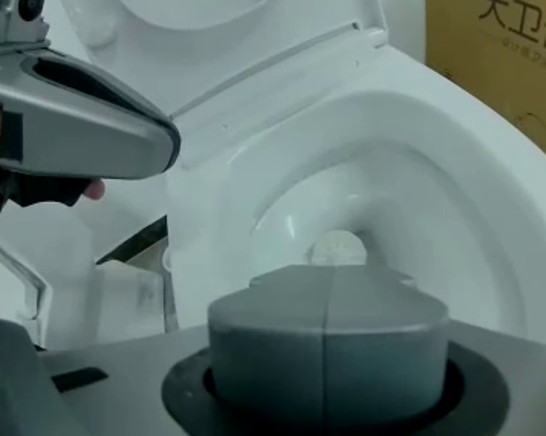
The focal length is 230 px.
Report the point-to-point distance between the spot at pixel column 144, row 150 and the spot at pixel column 543, row 198.
(A) 252 millimeters
(B) 171 millimeters
(A)
Guess how far the spot at pixel column 144, row 150 is from the lens.
(A) 10 millimeters
(B) 45 millimeters
(C) 98 millimeters
(D) 21 millimeters
(C)
I'd like the distance from the camera to the spot at pixel column 543, row 198.
(A) 151 millimeters
(B) 61 millimeters
(C) 239 millimeters
(D) 96 millimeters
(D)
More than 500 millimeters between the camera and the spot at pixel column 435, row 173?
(A) No
(B) Yes
(A)
Work out how far the spot at pixel column 372, row 259 is from the camera's viewpoint.
(A) 416 millimeters
(B) 198 millimeters
(A)
Tell me if the spot at pixel column 458, row 291 is nearer to the camera than 400 millimeters.
(A) Yes
(B) No
(A)
How far would I have to move to get from the spot at pixel column 372, row 259 to the spot at pixel column 395, row 221 in a straight line?
(A) 101 millimeters
(B) 41 millimeters
(C) 64 millimeters
(A)
does the spot at pixel column 182, row 100 sit closer to the lens than the spot at pixel column 395, row 221 does
(A) No
(B) Yes
(B)
